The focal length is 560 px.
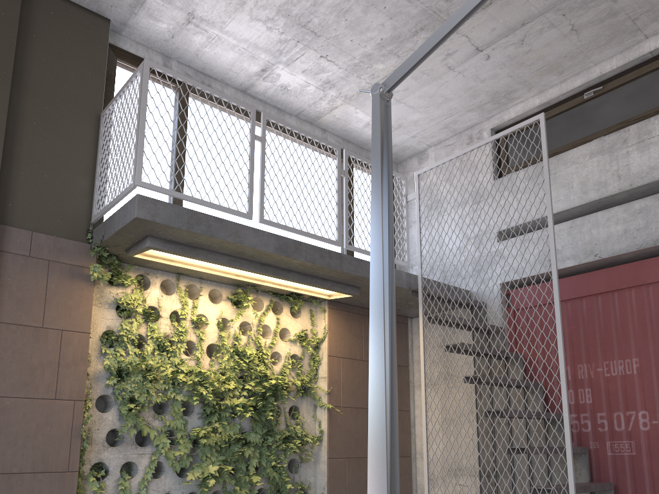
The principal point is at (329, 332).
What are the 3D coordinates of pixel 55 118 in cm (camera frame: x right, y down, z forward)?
(-209, -163, 430)

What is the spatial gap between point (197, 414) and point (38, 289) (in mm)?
1601

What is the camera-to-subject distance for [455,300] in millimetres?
5542

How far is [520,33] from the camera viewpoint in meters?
4.88

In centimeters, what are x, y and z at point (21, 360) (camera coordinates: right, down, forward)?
(-212, 20, 389)

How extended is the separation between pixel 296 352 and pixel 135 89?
8.98 feet

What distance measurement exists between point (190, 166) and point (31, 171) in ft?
4.70

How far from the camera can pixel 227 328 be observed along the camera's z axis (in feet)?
17.1

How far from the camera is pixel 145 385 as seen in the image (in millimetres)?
4473

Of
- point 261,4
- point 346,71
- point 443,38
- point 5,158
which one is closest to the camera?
point 443,38

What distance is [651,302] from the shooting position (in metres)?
4.75

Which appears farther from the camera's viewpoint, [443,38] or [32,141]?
[32,141]

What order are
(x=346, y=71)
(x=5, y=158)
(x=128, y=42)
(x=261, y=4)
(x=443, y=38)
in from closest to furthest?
(x=443, y=38), (x=5, y=158), (x=261, y=4), (x=128, y=42), (x=346, y=71)

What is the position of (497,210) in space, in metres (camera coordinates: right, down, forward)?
(1.76, -1.28, 5.91)

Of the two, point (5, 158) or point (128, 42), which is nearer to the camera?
point (5, 158)

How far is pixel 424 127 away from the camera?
6.33m

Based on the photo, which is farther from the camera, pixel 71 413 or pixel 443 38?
pixel 71 413

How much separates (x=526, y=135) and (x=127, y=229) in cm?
420

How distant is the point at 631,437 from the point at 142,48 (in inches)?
213

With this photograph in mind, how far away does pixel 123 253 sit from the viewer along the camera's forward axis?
439cm

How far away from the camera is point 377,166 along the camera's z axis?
168 centimetres

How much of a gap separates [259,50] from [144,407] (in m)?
3.31

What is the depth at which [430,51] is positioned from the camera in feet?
5.45
